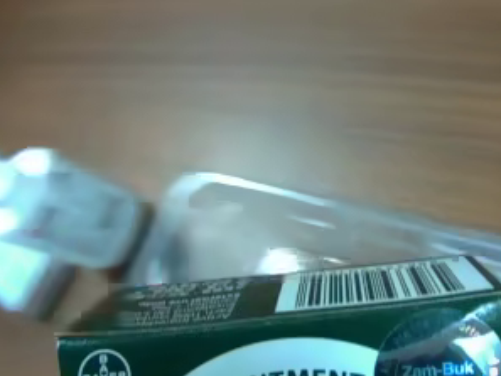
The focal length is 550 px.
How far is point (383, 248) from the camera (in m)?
0.337
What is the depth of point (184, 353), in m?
0.074
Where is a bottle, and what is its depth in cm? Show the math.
Pixel: (51, 208)
Edges: (15, 242), (47, 148)
Span in pixels = √((47 − 15)² + (242 − 148)²) = 99 px
Actual span ≈ 6.1 cm
Distance = focal length × actual span / span in pixels = 550 × 6.1 / 99 = 33.9 cm
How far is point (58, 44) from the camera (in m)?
0.523
